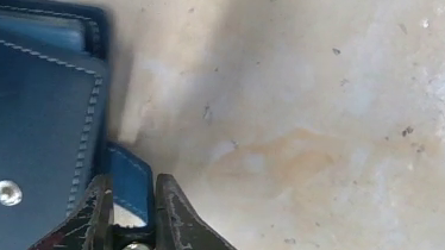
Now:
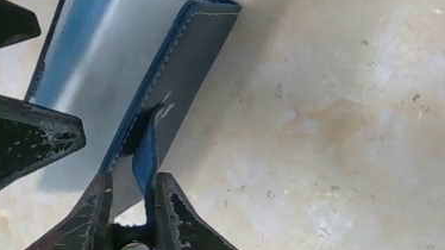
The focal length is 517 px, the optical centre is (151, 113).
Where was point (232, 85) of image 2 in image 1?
[139, 103]
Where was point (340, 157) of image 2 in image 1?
[297, 205]
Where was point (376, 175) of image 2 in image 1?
[345, 228]
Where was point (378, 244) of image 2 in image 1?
out of view
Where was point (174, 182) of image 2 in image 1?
on the gripper
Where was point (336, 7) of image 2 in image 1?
out of view
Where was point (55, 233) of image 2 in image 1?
on the gripper
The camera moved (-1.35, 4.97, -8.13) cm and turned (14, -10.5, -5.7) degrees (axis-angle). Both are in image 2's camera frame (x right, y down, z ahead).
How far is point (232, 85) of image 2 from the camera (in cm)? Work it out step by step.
Match in image 1: (139, 103)
Lens distortion: small
Without the rotation = (139, 103) rotated by (-14, 10.5, 5.7) degrees = (230, 236)
Shift in y = 236 - 85 = 151 px
Pixels from centre = 236 - 113 = 123 px
Depth = (focal length × move down - pixels from centre × move ahead) / shift = (517 × 4.97 - 123 × (-8.13)) / 151 = (2569.49 - (-999.99)) / 151 = 3569.48 / 151 = 23.6 cm
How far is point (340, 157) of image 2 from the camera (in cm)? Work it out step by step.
Match in image 1: (297, 205)
Lens distortion: small
Without the rotation = (297, 205) rotated by (-14, 10.5, 5.7) degrees = (406, 379)
Shift in y = 379 - 157 = 222 px
Pixels from centre = 379 - 113 = 266 px
Depth = (focal length × move down - pixels from centre × move ahead) / shift = (517 × 4.97 - 266 × (-8.13)) / 222 = (2569.49 - (-2162.58)) / 222 = 4732.07 / 222 = 21.3 cm
